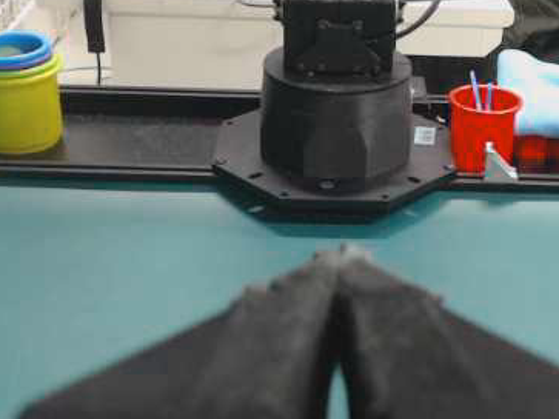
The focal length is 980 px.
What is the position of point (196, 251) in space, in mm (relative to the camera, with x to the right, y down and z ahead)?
(-63, 32, 742)

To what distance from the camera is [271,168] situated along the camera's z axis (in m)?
0.796

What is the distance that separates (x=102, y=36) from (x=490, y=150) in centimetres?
74.3

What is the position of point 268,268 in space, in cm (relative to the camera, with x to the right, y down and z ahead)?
(-0.8, 4.3, 71.8)

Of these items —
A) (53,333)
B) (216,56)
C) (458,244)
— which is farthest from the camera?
(216,56)

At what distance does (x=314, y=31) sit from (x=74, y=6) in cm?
77.8

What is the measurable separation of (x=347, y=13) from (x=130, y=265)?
9.46 inches

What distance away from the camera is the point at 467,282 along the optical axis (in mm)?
706

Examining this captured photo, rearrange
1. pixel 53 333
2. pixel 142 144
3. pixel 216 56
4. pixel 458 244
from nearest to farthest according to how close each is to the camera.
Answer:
pixel 53 333, pixel 458 244, pixel 142 144, pixel 216 56

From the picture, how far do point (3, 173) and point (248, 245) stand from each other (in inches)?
9.59

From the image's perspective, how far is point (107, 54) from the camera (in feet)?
4.697

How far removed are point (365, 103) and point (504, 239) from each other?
155mm

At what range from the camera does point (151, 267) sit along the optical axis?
0.722 m

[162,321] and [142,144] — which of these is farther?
[142,144]

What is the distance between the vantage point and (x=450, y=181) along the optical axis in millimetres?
825

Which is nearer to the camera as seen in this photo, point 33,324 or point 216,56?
point 33,324

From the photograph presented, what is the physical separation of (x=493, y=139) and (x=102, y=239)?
332 mm

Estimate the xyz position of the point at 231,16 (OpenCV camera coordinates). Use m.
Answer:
(-0.066, -0.270, 1.386)

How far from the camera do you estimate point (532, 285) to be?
70.2cm

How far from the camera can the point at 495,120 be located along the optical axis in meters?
0.810

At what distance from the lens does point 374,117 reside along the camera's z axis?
740 mm

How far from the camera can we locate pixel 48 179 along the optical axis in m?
0.851
